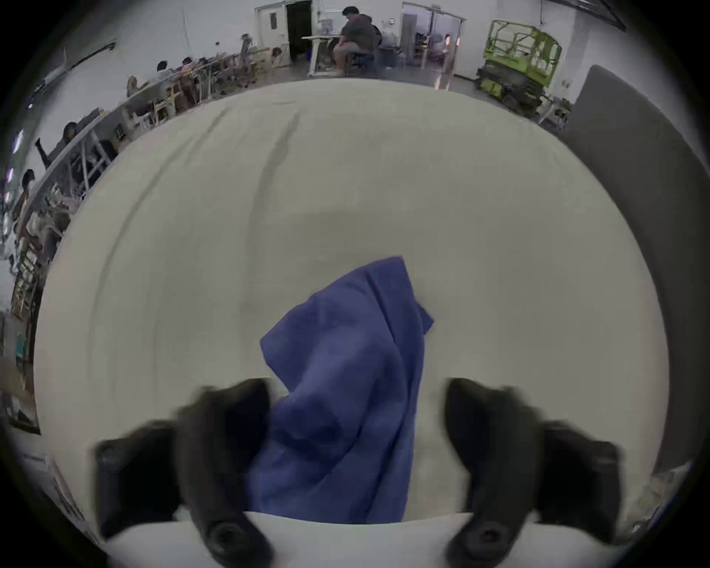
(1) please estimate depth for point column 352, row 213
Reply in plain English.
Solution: 159 millimeters or so.
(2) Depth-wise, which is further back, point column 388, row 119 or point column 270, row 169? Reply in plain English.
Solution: Point column 388, row 119, by depth.
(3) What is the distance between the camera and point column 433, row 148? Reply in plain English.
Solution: Maybe 211 millimeters.
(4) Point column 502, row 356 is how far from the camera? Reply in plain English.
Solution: 117 millimeters, roughly.
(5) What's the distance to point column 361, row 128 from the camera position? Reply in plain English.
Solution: 224 millimeters, roughly.
